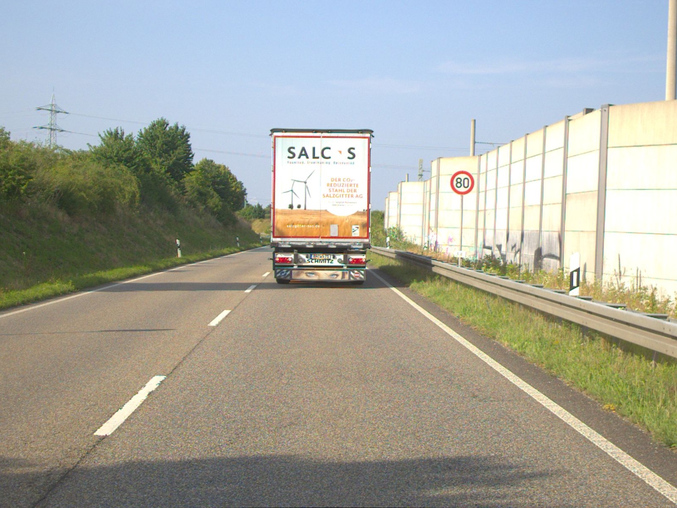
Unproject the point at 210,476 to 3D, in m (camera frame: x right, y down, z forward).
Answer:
(-0.79, 1.35, 8.90)

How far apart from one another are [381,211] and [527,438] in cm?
2521

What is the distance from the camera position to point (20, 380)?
46.6 ft

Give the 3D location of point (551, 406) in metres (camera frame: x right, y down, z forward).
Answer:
(1.84, 1.31, 12.56)

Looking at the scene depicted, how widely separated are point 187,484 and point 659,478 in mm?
2892

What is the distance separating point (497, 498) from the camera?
326 inches

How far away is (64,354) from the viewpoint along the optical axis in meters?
17.1

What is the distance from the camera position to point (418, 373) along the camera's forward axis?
50.6ft

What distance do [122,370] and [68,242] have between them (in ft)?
128

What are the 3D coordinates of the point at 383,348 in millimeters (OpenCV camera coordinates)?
(581, 1204, 18604)

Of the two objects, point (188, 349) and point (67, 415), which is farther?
point (188, 349)

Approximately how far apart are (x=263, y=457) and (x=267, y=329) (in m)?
12.0

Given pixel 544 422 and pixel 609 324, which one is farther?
pixel 609 324

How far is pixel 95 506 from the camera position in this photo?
7.99m

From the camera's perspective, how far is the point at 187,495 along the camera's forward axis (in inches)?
329

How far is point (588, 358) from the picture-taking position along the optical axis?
52.1ft

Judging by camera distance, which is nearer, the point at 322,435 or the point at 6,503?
the point at 6,503

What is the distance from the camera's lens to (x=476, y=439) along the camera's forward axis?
35.0 ft

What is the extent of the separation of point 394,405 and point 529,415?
4.29 ft

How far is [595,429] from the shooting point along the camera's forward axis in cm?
1110

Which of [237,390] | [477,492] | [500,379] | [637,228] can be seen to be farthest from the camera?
[637,228]

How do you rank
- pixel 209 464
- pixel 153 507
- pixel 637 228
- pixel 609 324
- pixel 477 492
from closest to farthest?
pixel 153 507 < pixel 477 492 < pixel 209 464 < pixel 609 324 < pixel 637 228

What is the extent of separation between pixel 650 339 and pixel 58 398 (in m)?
5.54
